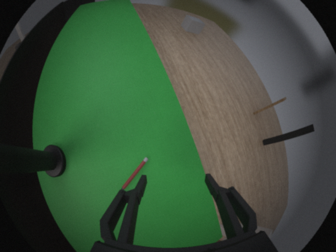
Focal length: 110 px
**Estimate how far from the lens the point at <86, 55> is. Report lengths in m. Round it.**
~0.31 m

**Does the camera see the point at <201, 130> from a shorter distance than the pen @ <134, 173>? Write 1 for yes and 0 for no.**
0

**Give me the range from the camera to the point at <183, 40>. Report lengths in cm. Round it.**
~182 cm

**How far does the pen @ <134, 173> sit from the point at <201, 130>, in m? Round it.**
~1.16 m

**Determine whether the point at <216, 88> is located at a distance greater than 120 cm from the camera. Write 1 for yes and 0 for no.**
1

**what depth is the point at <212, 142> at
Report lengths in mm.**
~1324 mm

